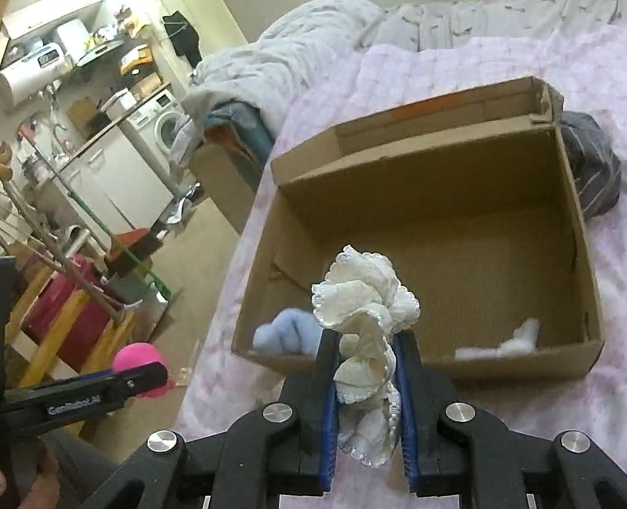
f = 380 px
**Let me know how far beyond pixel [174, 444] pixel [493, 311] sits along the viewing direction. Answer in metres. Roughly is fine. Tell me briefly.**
by 0.2 m

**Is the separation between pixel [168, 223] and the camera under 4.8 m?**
yes

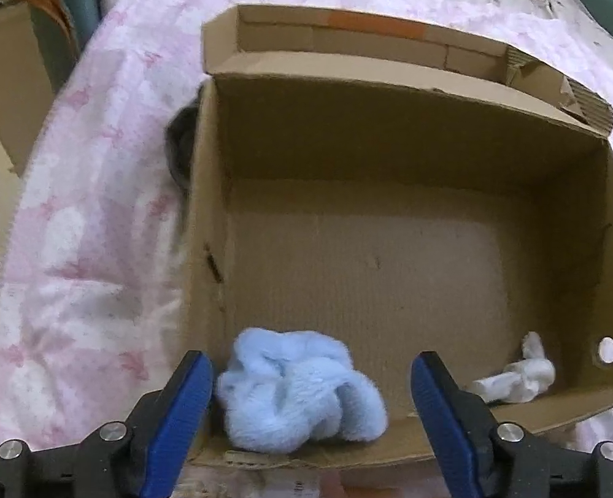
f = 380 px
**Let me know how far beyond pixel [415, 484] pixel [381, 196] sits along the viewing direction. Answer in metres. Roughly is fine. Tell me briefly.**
by 0.1 m

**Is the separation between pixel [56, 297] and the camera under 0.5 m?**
yes

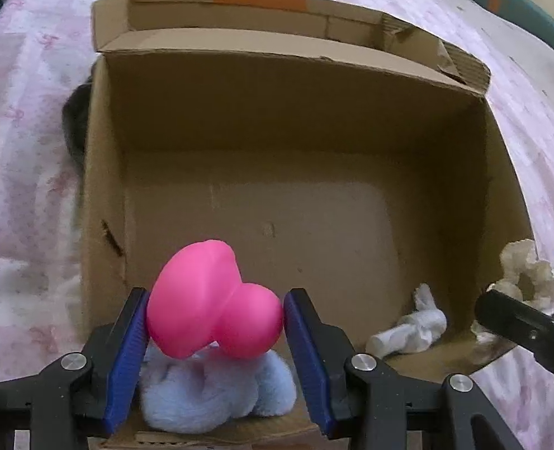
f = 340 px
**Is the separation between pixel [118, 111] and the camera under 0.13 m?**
no

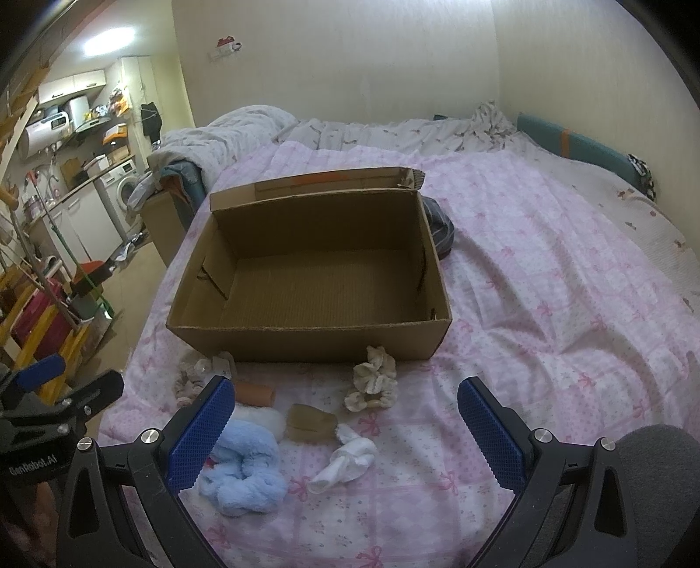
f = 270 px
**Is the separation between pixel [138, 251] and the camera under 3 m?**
yes

